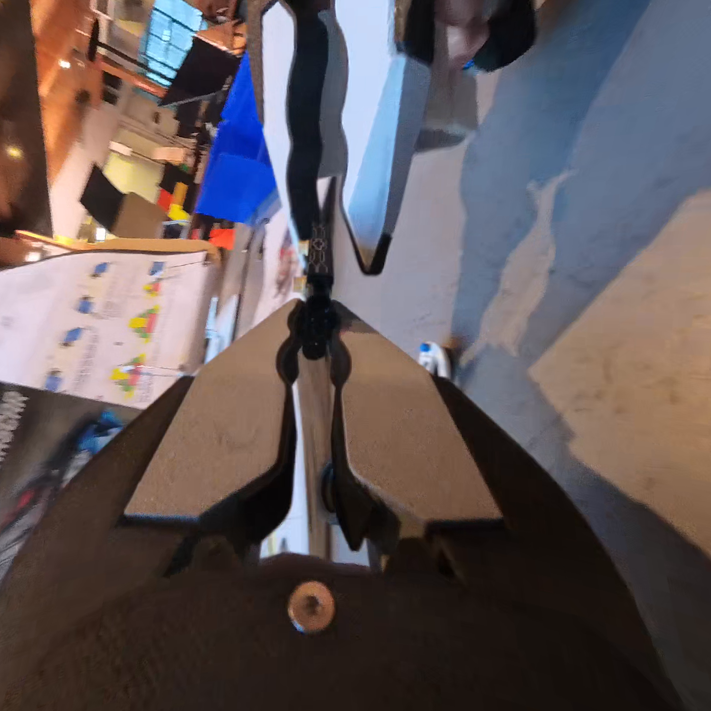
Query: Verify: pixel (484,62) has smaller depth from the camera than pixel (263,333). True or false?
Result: false
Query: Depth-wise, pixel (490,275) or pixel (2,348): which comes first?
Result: pixel (490,275)
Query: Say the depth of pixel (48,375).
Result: 506 mm
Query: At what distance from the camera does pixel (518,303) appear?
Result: 176 mm
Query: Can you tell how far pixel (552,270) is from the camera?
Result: 167 mm
